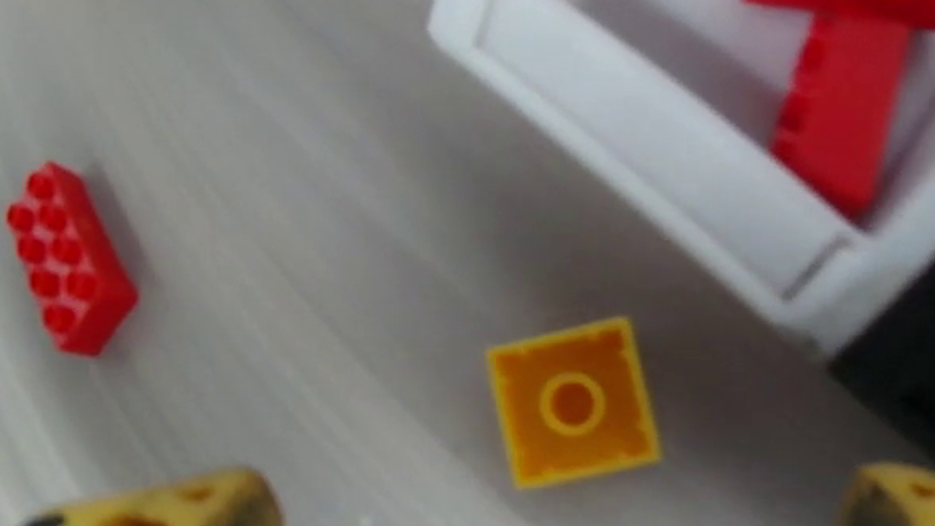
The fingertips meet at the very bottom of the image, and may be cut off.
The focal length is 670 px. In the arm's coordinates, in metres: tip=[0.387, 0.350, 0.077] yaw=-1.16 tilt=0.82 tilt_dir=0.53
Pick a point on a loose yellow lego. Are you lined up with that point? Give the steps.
Loose yellow lego: at (573, 401)
Where the gripper would land if lowered vertically: (609, 477)
Error right in the picture ≈ -0.007 m
Error up in the picture ≈ 0.019 m
Picture right, in the arm's axes = (cos(yaw), sin(yaw)) = (cos(-1.16), sin(-1.16)) = (0.399, -0.917)
Picture up, in the arm's axes = (-sin(yaw), cos(yaw)) = (0.917, 0.399)
Move = error right × picture right + error up × picture up = -0.007 × (0.399, -0.917) + 0.019 × (0.917, 0.399) = (0.015, 0.014) m
New position = tip + move = (0.387, 0.350) + (0.015, 0.014) = (0.402, 0.364) m
Distance to move = √(0.015² + 0.014²) = 0.021 m
Lined up (within 0.02 m)? 0.021 ≥ 0.02, so no
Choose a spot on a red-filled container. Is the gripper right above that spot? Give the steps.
Red-filled container: at (605, 73)
Where the gripper would land if lowered vertically: (609, 477)
Error right in the picture ≈ 0.004 m
Error up in the picture ≈ 0.084 m
Picture right, in the arm's axes = (cos(yaw), sin(yaw)) = (cos(-1.16), sin(-1.16)) = (0.399, -0.917)
Picture up, in the arm's axes = (-sin(yaw), cos(yaw)) = (0.917, 0.399)
Move = error right × picture right + error up × picture up = 0.004 × (0.399, -0.917) + 0.084 × (0.917, 0.399) = (0.079, 0.030) m
New position = tip + move = (0.387, 0.350) + (0.079, 0.030) = (0.466, 0.380) m
Distance to move = √(0.079² + 0.030²) = 0.085 m
Lined up (within 0.02 m)? 0.085 ≥ 0.02, so no
